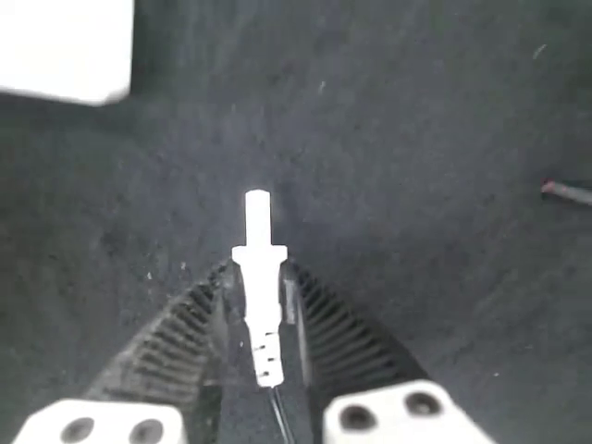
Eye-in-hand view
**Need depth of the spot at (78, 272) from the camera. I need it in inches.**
5.2 inches

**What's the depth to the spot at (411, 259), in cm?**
13.2 centimetres

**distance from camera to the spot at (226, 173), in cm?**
12.3 centimetres

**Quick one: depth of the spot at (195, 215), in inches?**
5.0 inches

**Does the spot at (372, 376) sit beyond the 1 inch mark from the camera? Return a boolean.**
True

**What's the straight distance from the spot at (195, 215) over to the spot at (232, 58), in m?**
0.046 metres

